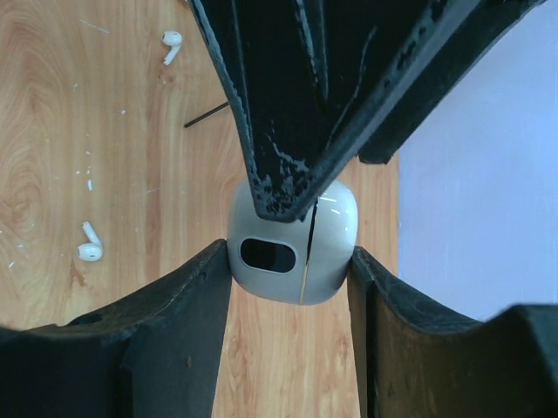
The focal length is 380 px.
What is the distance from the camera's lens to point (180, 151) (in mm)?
372

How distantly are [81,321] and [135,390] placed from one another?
26mm

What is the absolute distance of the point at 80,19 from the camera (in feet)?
1.027

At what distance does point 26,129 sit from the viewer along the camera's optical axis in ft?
0.950

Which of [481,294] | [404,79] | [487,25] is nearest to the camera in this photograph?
[404,79]

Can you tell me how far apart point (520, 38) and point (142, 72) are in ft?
1.688

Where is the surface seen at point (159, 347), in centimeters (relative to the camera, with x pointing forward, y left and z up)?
(7.3, 2.3, -2.6)

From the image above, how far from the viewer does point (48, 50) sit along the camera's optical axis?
0.298m

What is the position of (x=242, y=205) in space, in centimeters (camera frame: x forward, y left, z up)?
(12.2, 1.1, 0.1)

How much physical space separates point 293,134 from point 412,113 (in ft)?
0.265

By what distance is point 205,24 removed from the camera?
80 mm

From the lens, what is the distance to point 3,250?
28.1 centimetres

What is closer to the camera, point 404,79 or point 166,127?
point 404,79

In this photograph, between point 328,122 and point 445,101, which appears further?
point 445,101

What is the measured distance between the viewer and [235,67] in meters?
0.083

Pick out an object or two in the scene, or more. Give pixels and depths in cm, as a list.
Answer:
- charging case (330, 252): 12.2 cm

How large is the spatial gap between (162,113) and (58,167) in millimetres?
102

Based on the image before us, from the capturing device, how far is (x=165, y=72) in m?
0.361
